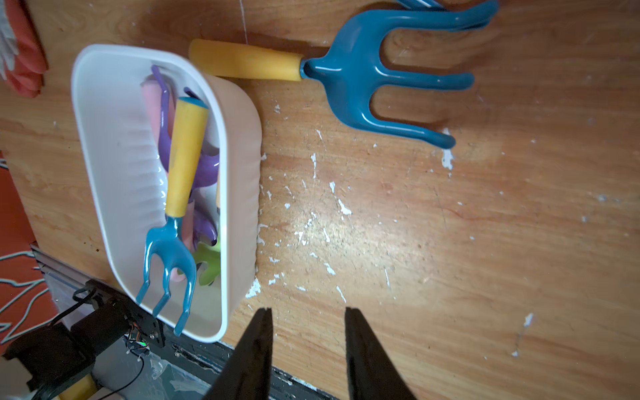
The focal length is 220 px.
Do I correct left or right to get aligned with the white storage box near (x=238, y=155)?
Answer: left
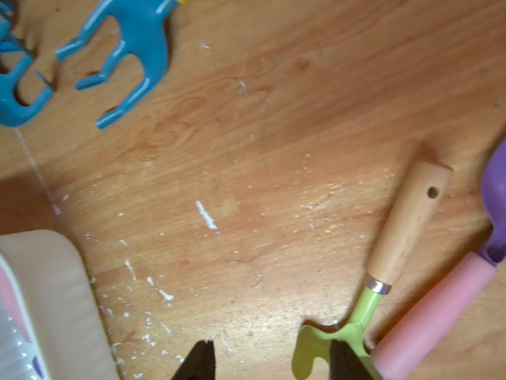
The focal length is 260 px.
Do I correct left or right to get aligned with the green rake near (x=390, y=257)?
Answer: right
